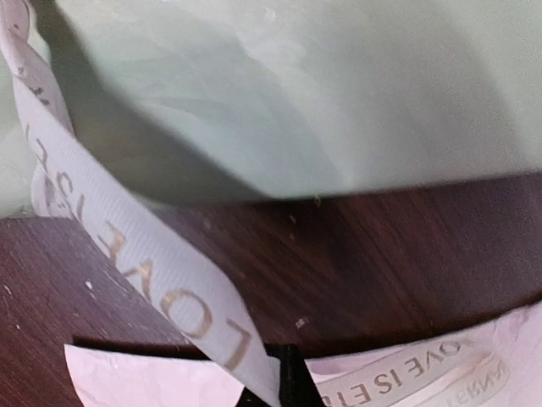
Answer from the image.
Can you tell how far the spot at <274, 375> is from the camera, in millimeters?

Approximately 70 mm.

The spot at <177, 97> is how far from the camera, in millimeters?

Estimated at 106 mm.

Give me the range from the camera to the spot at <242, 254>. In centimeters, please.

Roughly 11.6 cm.

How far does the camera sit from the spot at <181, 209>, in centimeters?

It's about 11.2 cm away.

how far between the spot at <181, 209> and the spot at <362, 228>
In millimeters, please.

Best guess: 77 mm.

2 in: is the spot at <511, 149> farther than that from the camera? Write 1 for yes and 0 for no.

1

